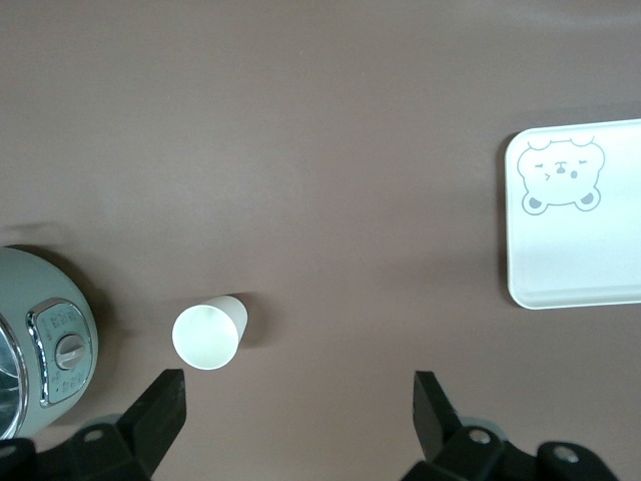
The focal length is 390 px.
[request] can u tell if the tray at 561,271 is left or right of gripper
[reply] From what I can see, right.
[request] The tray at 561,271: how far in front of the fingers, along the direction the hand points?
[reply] 12.6 in in the pointing direction.
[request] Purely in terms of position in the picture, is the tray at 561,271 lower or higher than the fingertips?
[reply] The tray at 561,271 is higher in the picture.
